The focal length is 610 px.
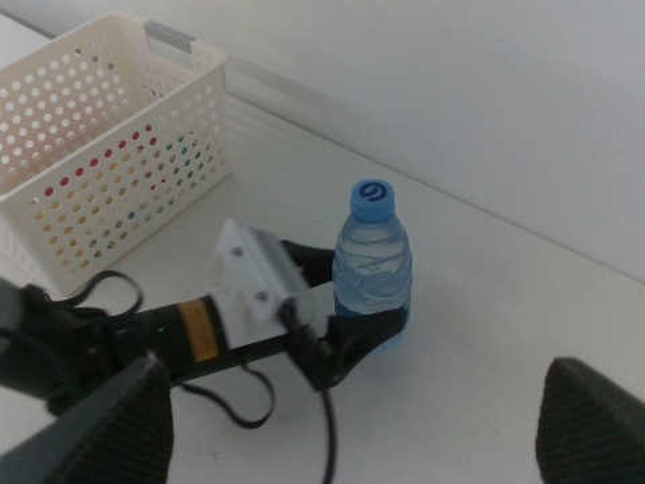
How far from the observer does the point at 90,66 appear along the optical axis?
2.246 feet

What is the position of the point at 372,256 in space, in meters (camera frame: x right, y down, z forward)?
(0.037, 0.010, 0.447)

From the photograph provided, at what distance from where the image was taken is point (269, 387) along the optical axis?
0.506 meters

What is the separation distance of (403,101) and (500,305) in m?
0.230

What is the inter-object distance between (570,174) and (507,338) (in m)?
0.159

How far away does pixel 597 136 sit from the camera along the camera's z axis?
20.25 inches

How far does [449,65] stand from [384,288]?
0.235m

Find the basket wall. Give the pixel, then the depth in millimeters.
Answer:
(122, 188), 567 millimeters

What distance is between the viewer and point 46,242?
52.1cm

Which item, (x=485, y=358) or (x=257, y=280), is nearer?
(x=257, y=280)

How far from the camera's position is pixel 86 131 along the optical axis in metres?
0.719

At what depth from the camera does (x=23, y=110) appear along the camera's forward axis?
2.104 ft

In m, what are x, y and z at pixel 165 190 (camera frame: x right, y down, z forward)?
(-0.161, -0.053, 0.622)

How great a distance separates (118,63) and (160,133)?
197 mm

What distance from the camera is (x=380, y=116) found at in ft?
2.180

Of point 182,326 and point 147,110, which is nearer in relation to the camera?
point 182,326

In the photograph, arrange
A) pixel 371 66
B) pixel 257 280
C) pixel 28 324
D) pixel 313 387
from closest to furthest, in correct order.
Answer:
pixel 28 324 < pixel 257 280 < pixel 313 387 < pixel 371 66

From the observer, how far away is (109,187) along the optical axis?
1.802ft
